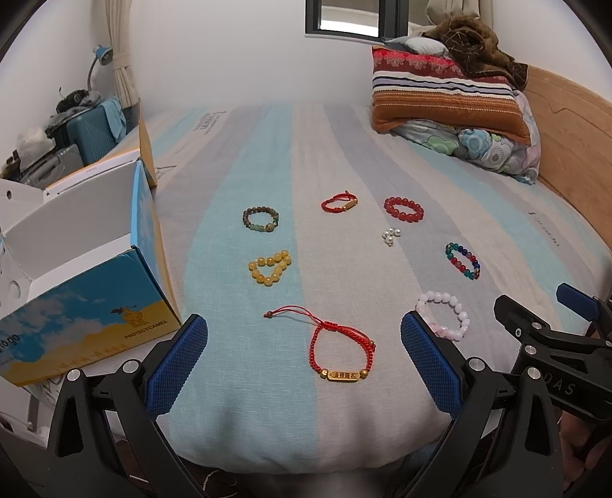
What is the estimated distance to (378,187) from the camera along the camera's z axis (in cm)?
47.0

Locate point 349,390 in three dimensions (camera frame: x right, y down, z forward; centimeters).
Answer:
(3.9, 12.6, 18.5)

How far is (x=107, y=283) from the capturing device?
141mm

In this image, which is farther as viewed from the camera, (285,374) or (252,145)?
(252,145)

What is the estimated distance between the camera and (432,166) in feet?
2.064

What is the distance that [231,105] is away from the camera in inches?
40.90

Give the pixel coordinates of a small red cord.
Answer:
(340, 203)

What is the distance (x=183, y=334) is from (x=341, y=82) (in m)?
1.340

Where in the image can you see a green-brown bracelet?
(261, 219)

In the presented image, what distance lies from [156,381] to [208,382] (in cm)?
15.5

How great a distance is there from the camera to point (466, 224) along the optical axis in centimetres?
38.8

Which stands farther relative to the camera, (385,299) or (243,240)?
(243,240)

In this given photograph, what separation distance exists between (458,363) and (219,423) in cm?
19.2

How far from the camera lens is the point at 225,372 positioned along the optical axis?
7.64 inches

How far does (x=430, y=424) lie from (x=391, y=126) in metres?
0.955

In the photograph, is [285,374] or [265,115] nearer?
[285,374]

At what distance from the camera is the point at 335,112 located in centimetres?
97.9

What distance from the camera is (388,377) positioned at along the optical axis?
19.3cm

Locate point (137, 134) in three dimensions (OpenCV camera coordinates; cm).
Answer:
(-78.7, -53.8, 81.8)
